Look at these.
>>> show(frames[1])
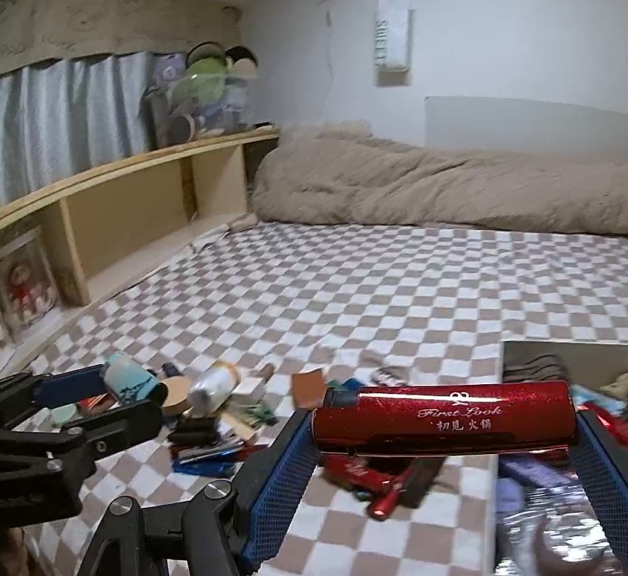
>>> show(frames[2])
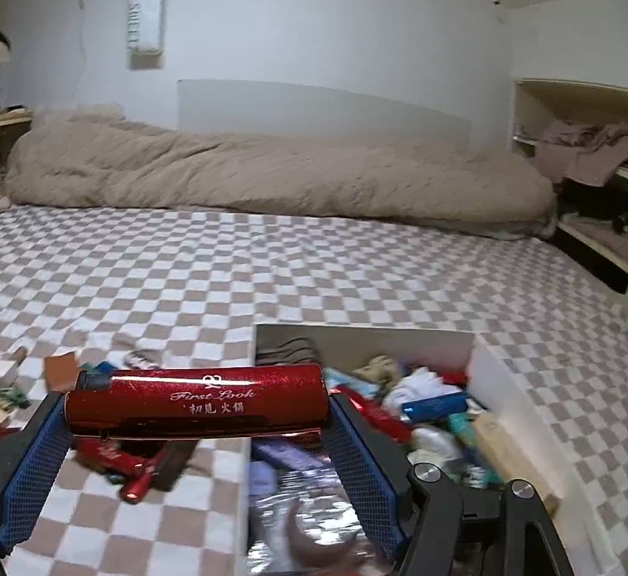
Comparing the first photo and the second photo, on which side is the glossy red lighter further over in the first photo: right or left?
right
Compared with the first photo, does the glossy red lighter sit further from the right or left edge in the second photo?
right
